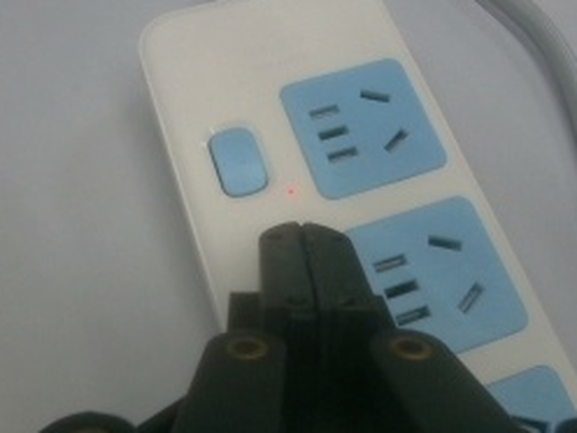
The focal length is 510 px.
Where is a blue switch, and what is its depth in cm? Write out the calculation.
Position in the image: (240, 161)
Opposite edges: (215, 169), (259, 154)
Apparent size = √((259 − 215)² + (169 − 154)²) = 46 px
Real size ≈ 1.1 cm
Distance = focal length × real size ÷ apparent size = 510 × 1.1 ÷ 46 = 12.2 cm
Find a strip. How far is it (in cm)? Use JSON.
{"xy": [252, 59], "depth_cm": 13.4}
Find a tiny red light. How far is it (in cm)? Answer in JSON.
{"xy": [291, 189], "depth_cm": 12.2}
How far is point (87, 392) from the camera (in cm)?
13.2
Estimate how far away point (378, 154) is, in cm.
12.5
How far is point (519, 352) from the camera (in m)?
0.11
